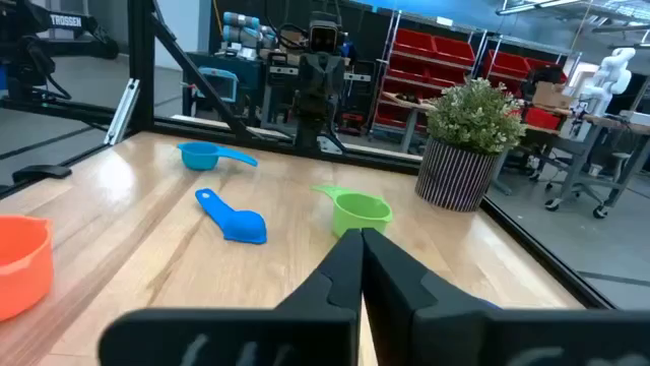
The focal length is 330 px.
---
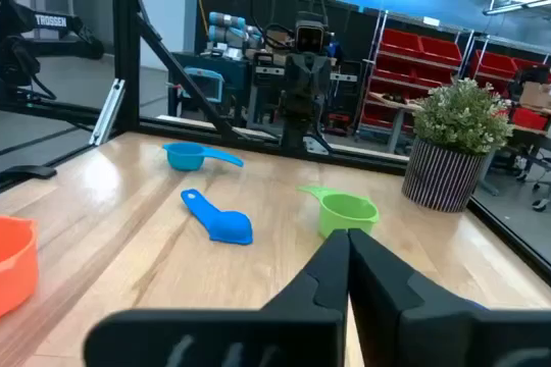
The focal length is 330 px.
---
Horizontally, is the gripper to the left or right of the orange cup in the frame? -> right
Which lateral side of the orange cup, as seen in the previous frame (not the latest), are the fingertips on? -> right
